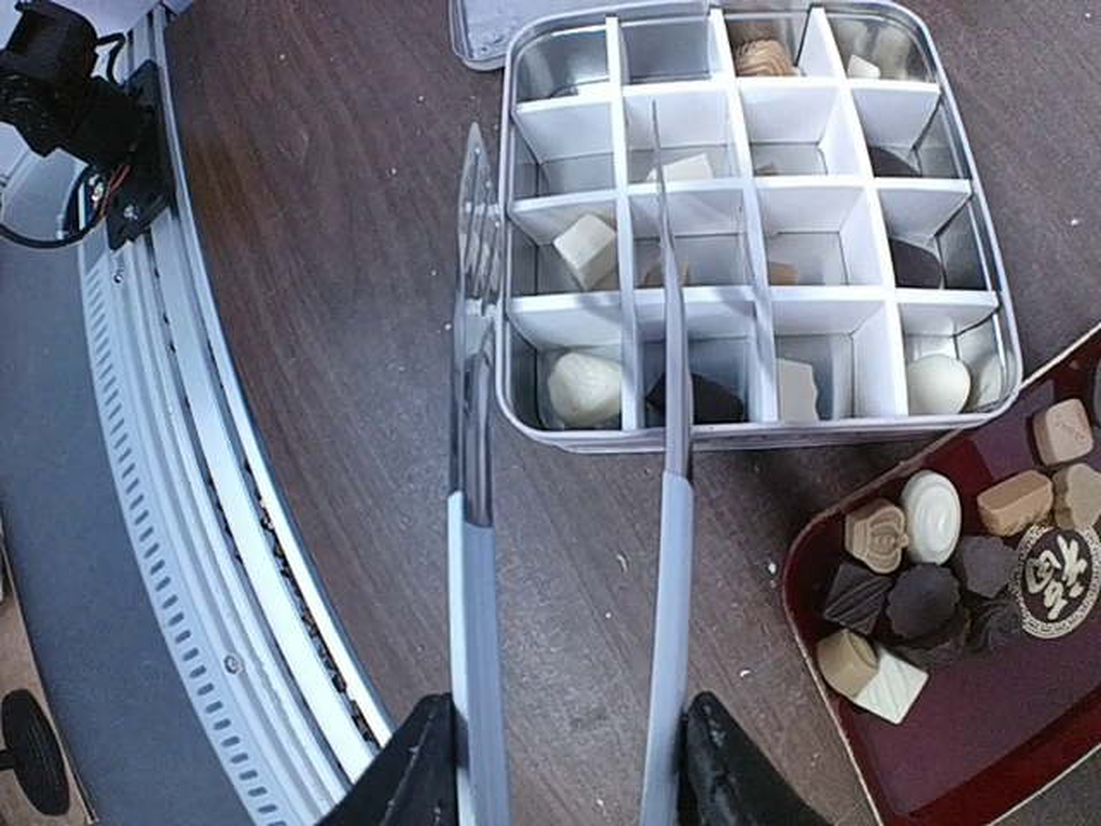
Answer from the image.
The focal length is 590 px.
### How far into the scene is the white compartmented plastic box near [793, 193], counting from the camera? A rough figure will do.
Maybe 8 inches.

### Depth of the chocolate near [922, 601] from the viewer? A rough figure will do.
Its depth is about 7 inches.

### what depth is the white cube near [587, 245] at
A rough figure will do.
It's roughly 8 inches from the lens.

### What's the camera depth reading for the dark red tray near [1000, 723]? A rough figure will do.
7 inches or so.

